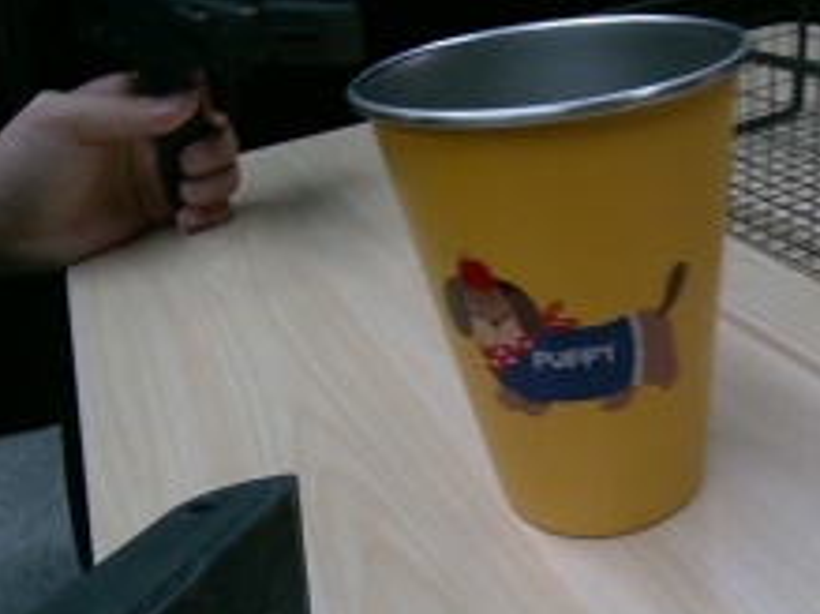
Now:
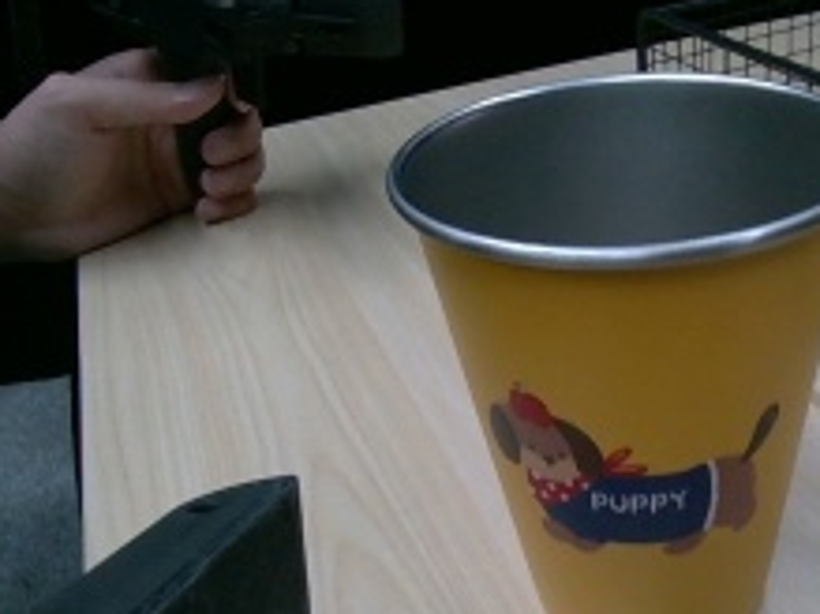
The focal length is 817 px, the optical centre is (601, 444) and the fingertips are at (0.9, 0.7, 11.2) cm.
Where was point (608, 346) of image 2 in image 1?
[535, 201]
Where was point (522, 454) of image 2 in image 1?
[473, 325]
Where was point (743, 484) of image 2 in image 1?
[663, 340]
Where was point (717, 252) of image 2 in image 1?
[618, 105]
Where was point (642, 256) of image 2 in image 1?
[556, 111]
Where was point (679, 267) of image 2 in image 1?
[588, 120]
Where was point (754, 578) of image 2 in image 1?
[691, 452]
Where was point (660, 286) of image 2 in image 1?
[575, 140]
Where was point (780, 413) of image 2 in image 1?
[690, 272]
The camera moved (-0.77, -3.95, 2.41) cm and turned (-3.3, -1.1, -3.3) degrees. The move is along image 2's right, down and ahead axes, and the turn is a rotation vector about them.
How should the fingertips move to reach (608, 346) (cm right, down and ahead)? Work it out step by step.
Same point in image 1: (535, 201)
Lens distortion: small
With the camera's turn undone = (535, 201) rotated by (3.3, 1.1, 3.3) degrees = (565, 146)
Parallax in y = 146 - 346 = -200 px
Pixels from centre = 146 - 444 = -298 px
Depth = (focal length * move down - pixels from centre * move ahead) / parallax = (817 * (-3.95) - (-298) * 2.41) / (-200) = (-3227.15 - (-718.18)) / (-200) = -2508.97 / (-200) = 12.5 cm
Right of the camera = (x - centre x) * depth / focal length = (608 - 601) * 12.5 / 817 = 0.1 cm
Down from the camera = (y - centre y) * depth / focal length = (346 - 444) * 12.5 / 817 = -1.5 cm
Offset = (right, down, depth) - fingertips = (0.1, -1.5, 12.5) - (0.9, 0.7, 11.2) = (-0.8, -2.2, 1.3) cm
Would the fingertips close on that exact spot? no
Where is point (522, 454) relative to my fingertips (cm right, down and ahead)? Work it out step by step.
Same point in image 1: (473, 325)
Lens distortion: small
With the camera's turn undone = (473, 325) rotated by (3.3, 1.1, 3.3) degrees = (496, 270)
Parallax in y = 270 - 454 = -184 px
Pixels from centre = 270 - 444 = -174 px
Depth = (focal length * move down - pixels from centre * move ahead) / parallax = (817 * (-3.95) - (-174) * 2.41) / (-184) = (-3227.15 - (-419.34)) / (-184) = -2807.81 / (-184) = 15.3 cm
Right of the camera = (x - centre x) * depth / focal length = (522 - 601) * 15.3 / 817 = -1.5 cm
Down from the camera = (y - centre y) * depth / focal length = (454 - 444) * 15.3 / 817 = 0.2 cm
Offset = (right, down, depth) - fingertips = (-1.5, 0.2, 15.3) - (0.9, 0.7, 11.2) = (-2.4, -0.5, 4.1) cm
Would the fingertips close on that exact spot? no
